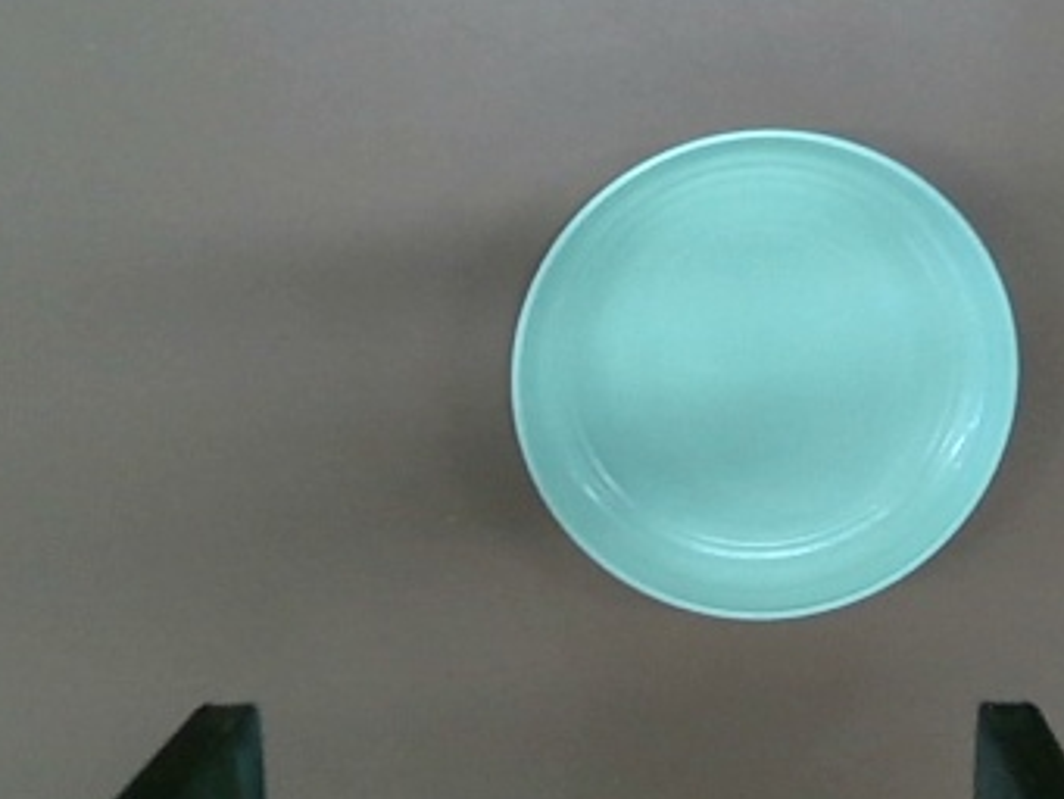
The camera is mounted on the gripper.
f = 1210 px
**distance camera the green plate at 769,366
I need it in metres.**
Along the camera's viewing axis, the green plate at 769,366 is 0.489 m out.

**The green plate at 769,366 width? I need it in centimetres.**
Measured across, the green plate at 769,366 comes to 19.6 cm.

